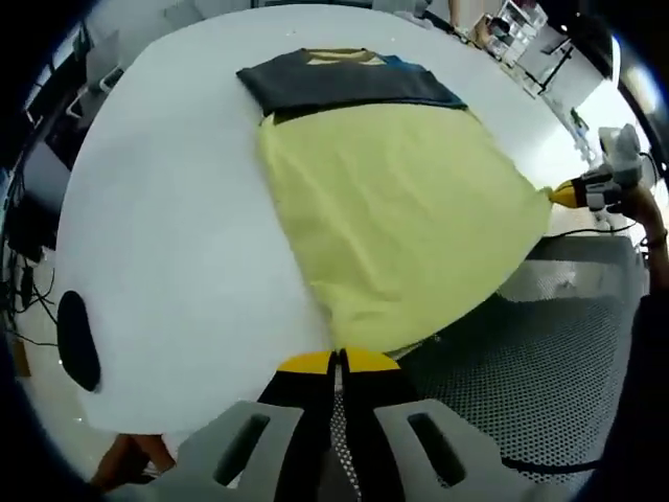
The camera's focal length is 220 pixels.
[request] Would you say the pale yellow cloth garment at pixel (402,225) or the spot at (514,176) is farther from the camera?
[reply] The spot at (514,176)
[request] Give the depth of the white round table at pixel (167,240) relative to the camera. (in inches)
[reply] ~5.7 in
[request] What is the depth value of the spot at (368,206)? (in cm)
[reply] ~18.2 cm
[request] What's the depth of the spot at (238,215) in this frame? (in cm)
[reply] ~16.3 cm
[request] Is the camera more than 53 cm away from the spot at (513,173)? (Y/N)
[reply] N
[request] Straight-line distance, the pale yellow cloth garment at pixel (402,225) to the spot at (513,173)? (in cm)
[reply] ~25.5 cm
